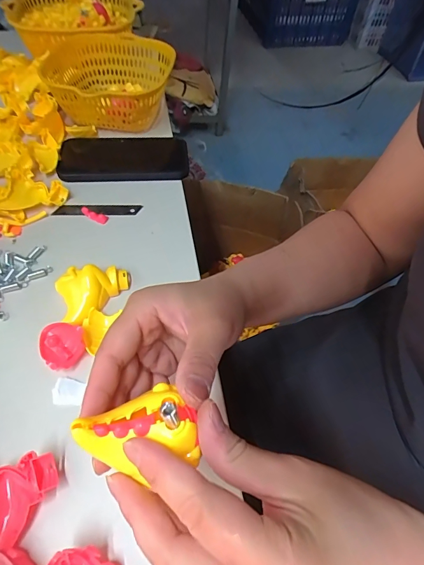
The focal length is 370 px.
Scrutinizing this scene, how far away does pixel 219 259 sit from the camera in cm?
112.4

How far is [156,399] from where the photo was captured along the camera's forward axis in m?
0.189

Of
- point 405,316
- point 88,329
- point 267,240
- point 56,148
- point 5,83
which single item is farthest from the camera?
point 267,240

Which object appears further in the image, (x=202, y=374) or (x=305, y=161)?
(x=305, y=161)

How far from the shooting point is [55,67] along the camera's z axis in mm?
549

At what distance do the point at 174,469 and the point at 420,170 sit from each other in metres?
0.284

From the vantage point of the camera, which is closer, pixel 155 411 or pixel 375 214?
pixel 155 411

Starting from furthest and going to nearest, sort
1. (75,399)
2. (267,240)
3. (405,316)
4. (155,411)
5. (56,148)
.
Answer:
(267,240) > (56,148) > (75,399) > (405,316) > (155,411)

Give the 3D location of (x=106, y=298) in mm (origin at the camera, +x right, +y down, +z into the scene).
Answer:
(-102, 16, 356)

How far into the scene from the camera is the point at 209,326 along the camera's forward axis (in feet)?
0.736

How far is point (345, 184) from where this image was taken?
124.1 cm

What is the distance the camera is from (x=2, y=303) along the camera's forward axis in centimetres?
35.2

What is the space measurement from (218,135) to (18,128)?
4.798 ft

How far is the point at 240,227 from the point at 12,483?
0.845 meters

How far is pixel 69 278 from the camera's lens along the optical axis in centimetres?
34.9

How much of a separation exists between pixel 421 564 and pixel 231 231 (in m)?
0.908

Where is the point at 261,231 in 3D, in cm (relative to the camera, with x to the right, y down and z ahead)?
(13.9, -14.1, 102.7)

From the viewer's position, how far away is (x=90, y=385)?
20.1 centimetres

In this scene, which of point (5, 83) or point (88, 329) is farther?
point (5, 83)

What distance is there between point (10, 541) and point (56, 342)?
145 mm

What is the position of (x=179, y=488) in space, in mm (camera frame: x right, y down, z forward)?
(-14, 86, 153)

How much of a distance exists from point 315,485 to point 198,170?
151.1cm

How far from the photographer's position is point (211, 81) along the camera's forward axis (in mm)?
1904
